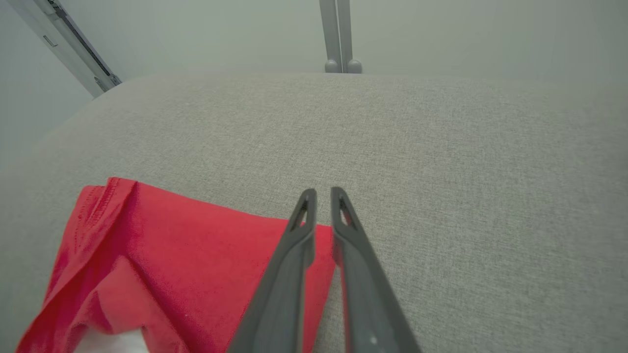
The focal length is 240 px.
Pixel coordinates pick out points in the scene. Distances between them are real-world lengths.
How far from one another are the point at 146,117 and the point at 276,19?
475 millimetres

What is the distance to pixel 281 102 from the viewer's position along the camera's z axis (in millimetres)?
343

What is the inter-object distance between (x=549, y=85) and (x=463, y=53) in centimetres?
34.9

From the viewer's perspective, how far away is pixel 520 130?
239 millimetres

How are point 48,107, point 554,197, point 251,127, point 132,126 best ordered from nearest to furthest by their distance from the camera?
1. point 554,197
2. point 251,127
3. point 132,126
4. point 48,107

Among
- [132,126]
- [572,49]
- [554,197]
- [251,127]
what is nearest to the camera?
[554,197]

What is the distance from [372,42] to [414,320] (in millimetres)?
661

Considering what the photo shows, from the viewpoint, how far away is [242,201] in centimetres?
23.4

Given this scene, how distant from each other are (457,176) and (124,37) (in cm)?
120.0

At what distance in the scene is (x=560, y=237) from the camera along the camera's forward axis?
0.166 metres

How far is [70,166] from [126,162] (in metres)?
0.110

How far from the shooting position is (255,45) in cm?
75.0

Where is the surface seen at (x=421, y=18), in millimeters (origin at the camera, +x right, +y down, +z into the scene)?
(254, -365, 555)

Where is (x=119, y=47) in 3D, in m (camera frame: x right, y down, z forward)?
(-0.774, -0.508, 0.933)

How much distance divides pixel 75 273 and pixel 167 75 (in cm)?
48.0

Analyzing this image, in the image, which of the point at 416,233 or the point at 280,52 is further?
the point at 280,52

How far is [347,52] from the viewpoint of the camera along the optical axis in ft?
2.224

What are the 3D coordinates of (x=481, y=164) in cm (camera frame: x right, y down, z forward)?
(15.3, -0.9, 21.7)

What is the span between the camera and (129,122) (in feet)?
1.277

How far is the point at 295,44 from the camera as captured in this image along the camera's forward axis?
27.84 inches

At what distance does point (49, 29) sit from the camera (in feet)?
2.655

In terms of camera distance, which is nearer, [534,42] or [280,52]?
[534,42]

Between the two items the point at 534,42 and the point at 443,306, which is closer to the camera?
the point at 443,306
